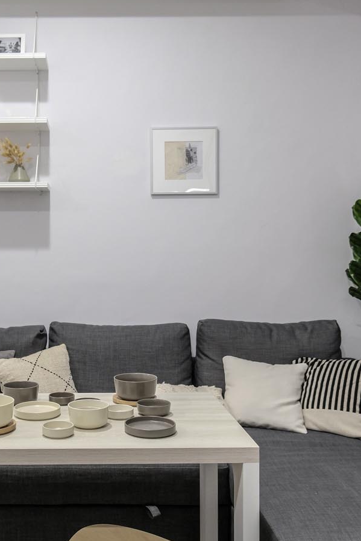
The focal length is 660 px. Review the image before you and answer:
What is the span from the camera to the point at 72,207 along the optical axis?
133 inches

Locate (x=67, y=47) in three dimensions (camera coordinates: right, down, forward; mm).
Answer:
(-575, -1133, 3356)

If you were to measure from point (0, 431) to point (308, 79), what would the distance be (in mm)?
2597

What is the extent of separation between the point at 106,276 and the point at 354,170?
4.56 ft

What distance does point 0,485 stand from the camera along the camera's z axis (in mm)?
2364

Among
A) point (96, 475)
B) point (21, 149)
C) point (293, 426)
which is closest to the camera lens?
point (96, 475)

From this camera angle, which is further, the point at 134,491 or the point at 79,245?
the point at 79,245

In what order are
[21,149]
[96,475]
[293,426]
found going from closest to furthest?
[96,475] → [293,426] → [21,149]

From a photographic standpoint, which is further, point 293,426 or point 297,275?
point 297,275

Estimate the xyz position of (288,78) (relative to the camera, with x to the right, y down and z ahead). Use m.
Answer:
(0.55, -0.98, 3.48)

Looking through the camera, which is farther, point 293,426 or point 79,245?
point 79,245

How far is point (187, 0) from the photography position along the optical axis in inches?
134

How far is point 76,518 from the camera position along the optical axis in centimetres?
242

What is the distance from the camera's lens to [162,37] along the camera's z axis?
3.40 metres

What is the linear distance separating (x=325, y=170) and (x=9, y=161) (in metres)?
1.62

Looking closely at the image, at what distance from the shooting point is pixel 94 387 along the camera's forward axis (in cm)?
298

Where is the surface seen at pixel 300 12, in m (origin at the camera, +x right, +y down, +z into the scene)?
(0.60, -1.31, 3.47)

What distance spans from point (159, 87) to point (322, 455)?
1.97 metres

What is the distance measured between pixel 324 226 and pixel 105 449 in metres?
2.29

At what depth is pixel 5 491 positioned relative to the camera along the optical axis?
7.77ft

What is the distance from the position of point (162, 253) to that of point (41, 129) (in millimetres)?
885

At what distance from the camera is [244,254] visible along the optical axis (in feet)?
11.4

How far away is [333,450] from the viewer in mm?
2602
